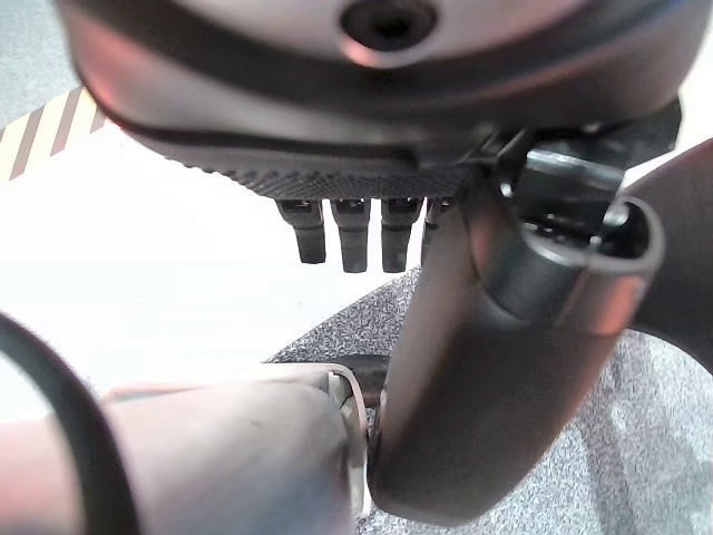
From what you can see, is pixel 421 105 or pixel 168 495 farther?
pixel 168 495

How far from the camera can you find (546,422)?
74 millimetres

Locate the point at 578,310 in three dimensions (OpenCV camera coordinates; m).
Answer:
(0.036, 0.005, 0.060)

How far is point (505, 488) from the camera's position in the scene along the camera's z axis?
87 mm

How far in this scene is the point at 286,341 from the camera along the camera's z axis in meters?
0.482

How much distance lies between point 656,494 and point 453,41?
73.5 centimetres

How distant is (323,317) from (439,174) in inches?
17.27

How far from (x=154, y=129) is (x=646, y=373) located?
27.51 inches

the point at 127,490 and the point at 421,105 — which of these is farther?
the point at 127,490

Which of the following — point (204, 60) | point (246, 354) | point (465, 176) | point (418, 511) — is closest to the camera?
point (204, 60)

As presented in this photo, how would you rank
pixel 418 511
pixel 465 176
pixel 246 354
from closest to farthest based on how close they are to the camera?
pixel 465 176 → pixel 418 511 → pixel 246 354

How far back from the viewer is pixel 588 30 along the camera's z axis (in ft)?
0.149

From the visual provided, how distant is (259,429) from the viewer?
0.109 metres

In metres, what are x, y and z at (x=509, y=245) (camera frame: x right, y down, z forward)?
(0.024, -0.006, 0.059)

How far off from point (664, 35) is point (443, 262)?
0.160 ft

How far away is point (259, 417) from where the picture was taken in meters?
0.113

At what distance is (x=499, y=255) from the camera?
0.061 meters

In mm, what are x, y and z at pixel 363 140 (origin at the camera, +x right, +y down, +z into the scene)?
(-2, -25, 60)

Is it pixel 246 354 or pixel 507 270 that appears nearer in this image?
pixel 507 270

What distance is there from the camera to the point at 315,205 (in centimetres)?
12.0

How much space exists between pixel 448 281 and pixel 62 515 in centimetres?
9.6

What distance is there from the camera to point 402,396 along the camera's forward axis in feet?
0.288
